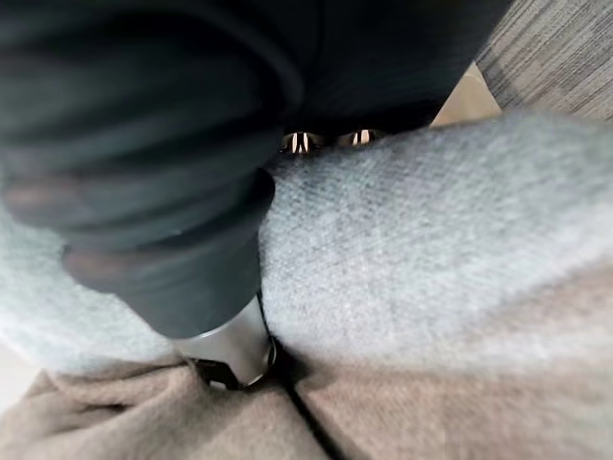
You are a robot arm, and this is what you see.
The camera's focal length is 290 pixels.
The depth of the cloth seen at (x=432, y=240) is 46 millimeters.
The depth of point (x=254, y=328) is 65 millimeters.
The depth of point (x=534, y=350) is 44 millimeters.
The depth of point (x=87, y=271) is 43 millimeters.
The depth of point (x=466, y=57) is 80 millimeters.
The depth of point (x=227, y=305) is 58 millimeters.
